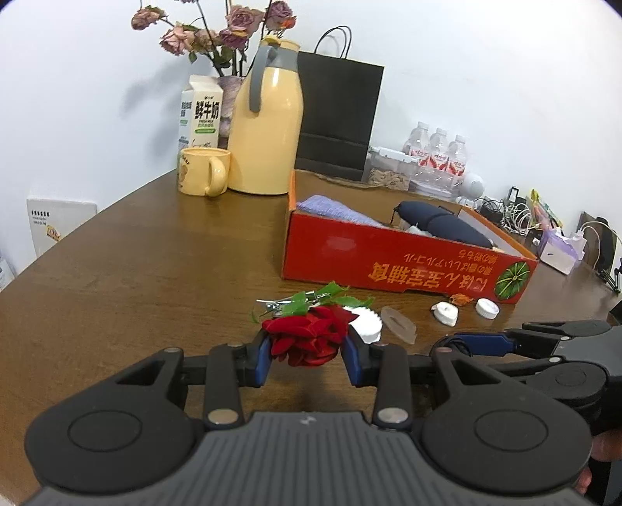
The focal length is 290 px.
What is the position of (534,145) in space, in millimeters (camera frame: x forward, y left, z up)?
(720, -782, 395)

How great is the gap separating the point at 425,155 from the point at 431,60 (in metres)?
0.289

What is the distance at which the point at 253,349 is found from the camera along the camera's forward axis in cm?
10.8

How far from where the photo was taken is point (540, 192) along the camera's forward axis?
79.6 cm

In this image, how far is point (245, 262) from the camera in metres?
0.308

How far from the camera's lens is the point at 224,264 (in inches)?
11.76

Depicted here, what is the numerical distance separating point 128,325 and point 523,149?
110.6cm

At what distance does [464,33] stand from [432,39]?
125mm

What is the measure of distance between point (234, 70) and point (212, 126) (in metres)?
0.147

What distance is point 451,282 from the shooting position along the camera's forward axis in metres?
0.299

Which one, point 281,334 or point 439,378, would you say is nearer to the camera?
point 439,378

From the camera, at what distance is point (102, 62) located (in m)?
0.565

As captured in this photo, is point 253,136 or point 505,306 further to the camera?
point 253,136

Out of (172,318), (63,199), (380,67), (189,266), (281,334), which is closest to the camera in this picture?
(281,334)

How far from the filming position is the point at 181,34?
1.307ft

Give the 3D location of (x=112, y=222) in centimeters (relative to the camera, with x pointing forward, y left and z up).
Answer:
(34.0, 27.5, 5.3)

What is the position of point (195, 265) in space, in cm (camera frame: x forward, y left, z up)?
(28.6, 11.8, -0.6)

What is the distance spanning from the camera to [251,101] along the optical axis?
44.1cm

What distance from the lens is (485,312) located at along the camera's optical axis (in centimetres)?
28.4

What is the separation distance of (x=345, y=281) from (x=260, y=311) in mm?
95

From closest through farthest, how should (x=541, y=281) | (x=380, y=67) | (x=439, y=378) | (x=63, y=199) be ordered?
(x=439, y=378)
(x=541, y=281)
(x=380, y=67)
(x=63, y=199)

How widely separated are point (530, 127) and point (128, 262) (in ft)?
3.701

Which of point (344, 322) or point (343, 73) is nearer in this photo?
point (344, 322)
